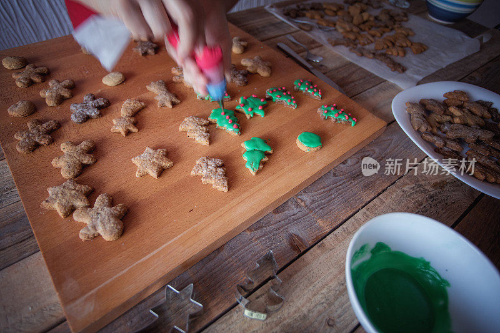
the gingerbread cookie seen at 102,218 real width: 6 cm
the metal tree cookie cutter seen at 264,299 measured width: 5 cm
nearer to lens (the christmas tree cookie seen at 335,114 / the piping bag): The piping bag
